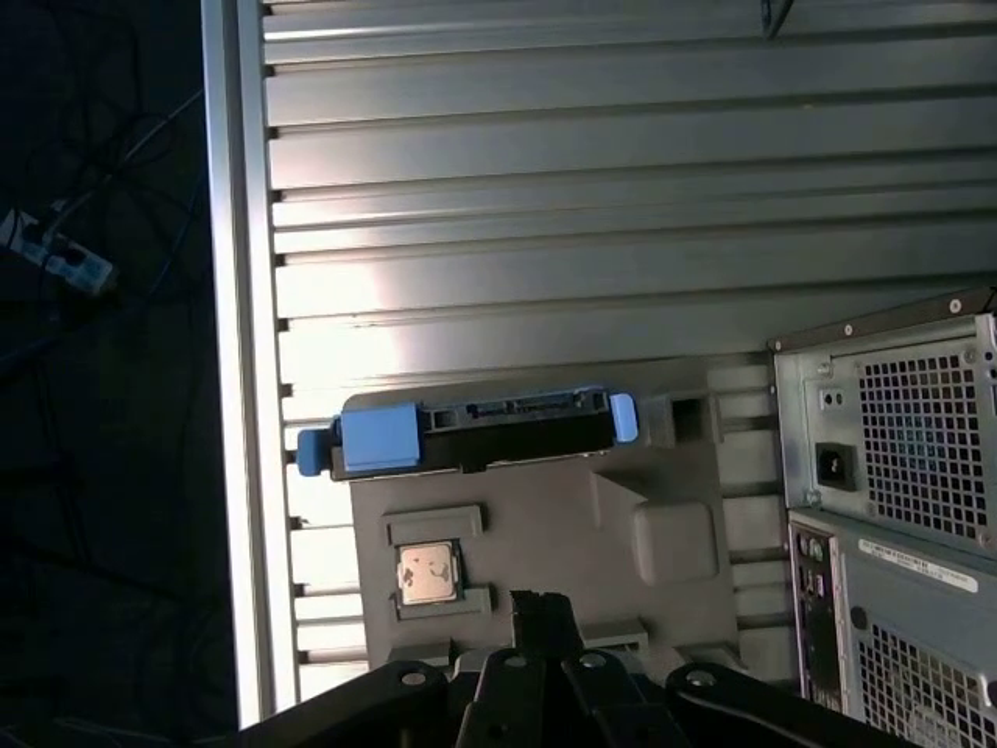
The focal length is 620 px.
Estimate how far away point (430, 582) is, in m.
0.350
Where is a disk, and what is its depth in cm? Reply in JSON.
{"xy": [499, 432], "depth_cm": 21.7}
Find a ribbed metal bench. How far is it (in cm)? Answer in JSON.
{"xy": [546, 187], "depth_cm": 38.0}
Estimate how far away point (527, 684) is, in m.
0.102
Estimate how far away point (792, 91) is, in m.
0.385
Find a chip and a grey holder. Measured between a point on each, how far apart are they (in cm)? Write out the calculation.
Chip: pixel (424, 572), depth ≈ 35.2 cm
Grey holder: pixel (546, 502), depth ≈ 36.4 cm
Gap across the image ≈ 8.0 cm
Depth gap = 36.4 - 35.2 = 1.2 cm
Straight-line distance = √(gap across the image² + depth gap²) = √(8.0² + 1.2²) = 8.1 cm
